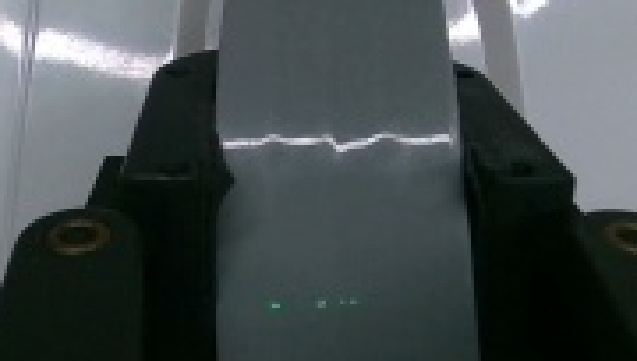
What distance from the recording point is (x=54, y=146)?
11.8 cm

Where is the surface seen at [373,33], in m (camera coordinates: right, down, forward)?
(0.006, -0.017, 0.088)

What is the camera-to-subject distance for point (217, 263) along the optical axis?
7.8 cm

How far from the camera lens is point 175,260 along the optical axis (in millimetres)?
77

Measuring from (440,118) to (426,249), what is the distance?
0.014m

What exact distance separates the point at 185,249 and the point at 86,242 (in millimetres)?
10

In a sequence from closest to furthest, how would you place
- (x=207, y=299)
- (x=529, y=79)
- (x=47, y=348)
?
(x=47, y=348) → (x=207, y=299) → (x=529, y=79)

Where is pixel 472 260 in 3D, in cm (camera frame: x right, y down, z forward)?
(1.6, 0.8, 8.2)

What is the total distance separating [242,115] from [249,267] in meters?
0.016

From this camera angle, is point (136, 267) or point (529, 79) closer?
point (136, 267)

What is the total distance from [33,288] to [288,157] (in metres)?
0.029

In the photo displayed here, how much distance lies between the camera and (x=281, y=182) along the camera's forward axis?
0.264 feet

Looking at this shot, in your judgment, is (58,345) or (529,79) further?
(529,79)

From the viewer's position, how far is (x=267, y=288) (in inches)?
3.06

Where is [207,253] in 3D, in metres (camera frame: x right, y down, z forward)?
(-0.011, 0.007, 0.078)

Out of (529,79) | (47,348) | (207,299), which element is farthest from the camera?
(529,79)

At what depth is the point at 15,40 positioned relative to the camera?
0.121 meters

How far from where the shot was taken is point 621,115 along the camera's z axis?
0.130 meters

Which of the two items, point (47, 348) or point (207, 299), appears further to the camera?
point (207, 299)

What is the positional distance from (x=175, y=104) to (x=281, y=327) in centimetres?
2.8

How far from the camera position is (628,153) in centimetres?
12.8

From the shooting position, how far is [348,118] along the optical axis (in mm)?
83

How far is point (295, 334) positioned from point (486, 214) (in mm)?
22
